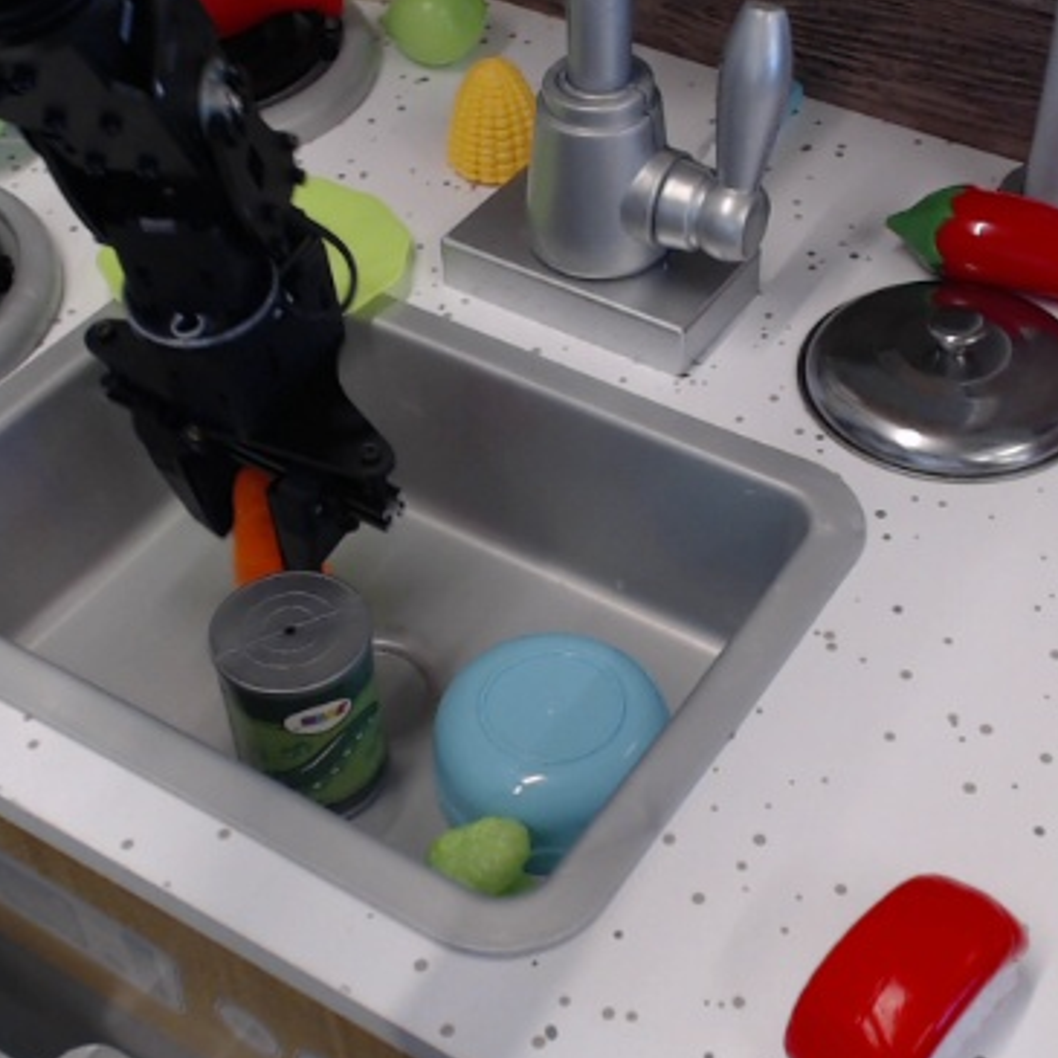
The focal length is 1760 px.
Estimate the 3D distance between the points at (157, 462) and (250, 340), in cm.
8.8
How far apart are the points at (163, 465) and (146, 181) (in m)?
0.116
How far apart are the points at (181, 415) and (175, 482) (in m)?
0.027
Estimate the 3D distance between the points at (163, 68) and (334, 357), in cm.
14.3
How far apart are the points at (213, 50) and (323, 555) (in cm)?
17.1
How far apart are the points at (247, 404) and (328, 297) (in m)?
0.039
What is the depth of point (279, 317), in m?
0.469
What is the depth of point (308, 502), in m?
0.492
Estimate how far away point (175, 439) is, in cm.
51.2
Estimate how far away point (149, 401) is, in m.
0.509
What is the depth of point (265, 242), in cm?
43.3
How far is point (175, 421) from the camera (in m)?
0.510
